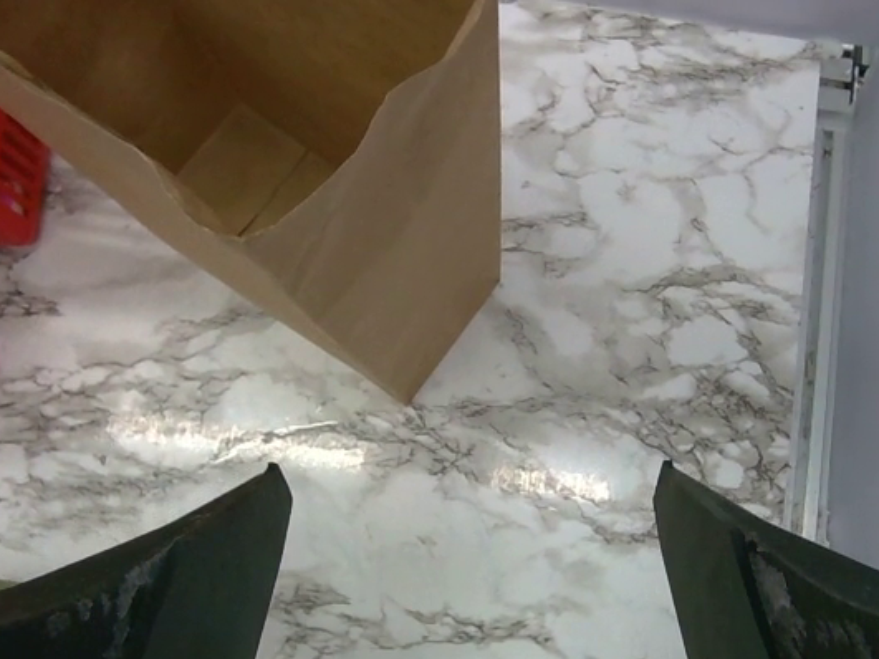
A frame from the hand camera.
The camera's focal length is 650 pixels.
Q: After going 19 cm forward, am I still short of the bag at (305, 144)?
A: Yes
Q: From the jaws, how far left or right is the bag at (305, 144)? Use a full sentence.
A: With respect to the gripper tips, the lateral displacement of the bag at (305, 144) is 5.5 in to the left.
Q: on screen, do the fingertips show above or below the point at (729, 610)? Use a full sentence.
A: In the 2D image, the fingertips are above the point at (729, 610).
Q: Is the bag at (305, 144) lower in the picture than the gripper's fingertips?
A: No.
